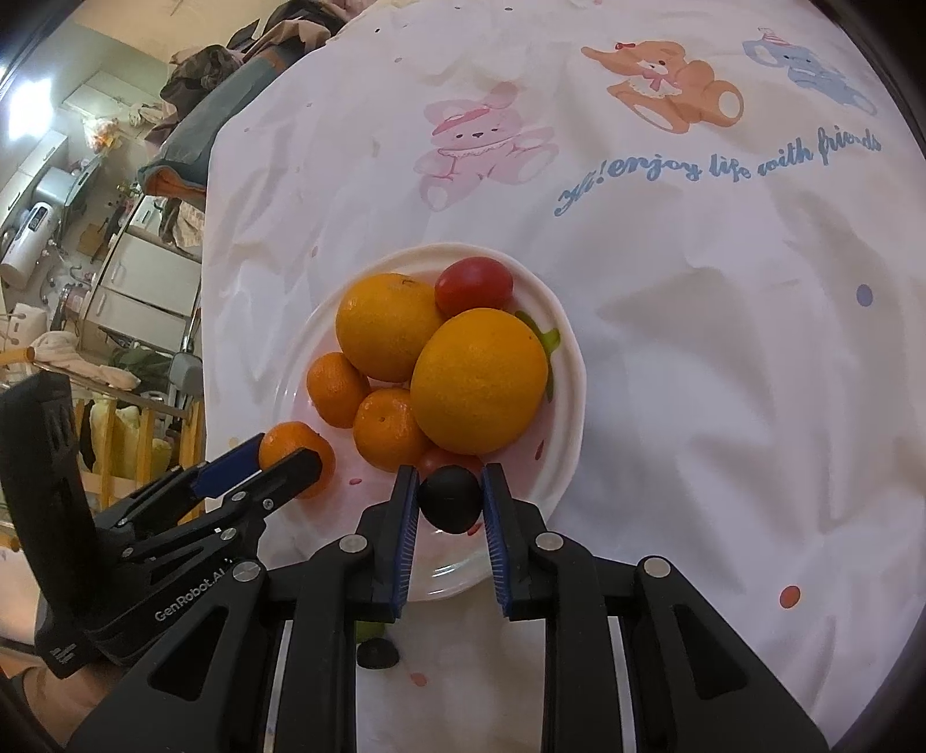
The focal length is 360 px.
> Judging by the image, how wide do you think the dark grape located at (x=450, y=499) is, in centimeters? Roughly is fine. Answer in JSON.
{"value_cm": 2}
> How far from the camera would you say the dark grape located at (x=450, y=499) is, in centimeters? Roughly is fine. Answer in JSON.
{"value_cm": 11}
